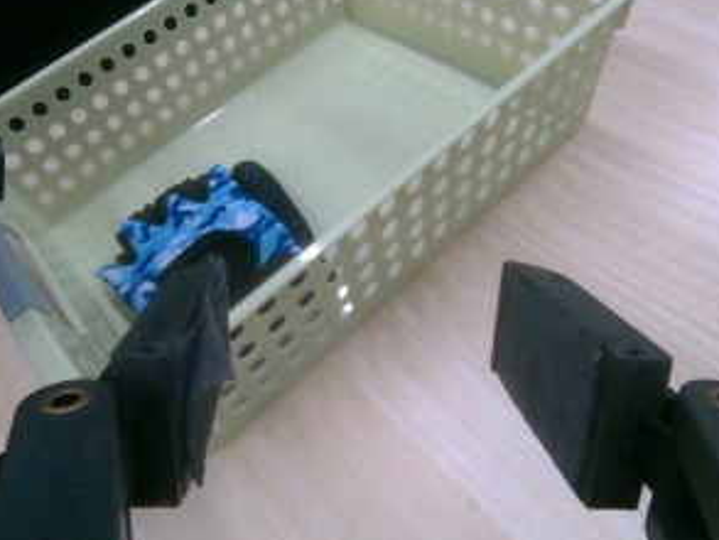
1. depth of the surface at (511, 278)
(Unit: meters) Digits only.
0.099
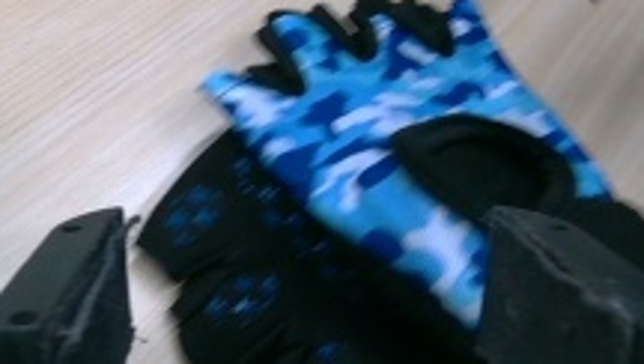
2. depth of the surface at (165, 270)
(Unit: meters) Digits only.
0.150
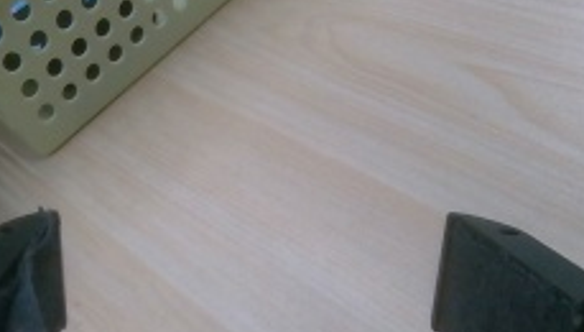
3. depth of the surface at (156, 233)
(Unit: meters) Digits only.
0.221
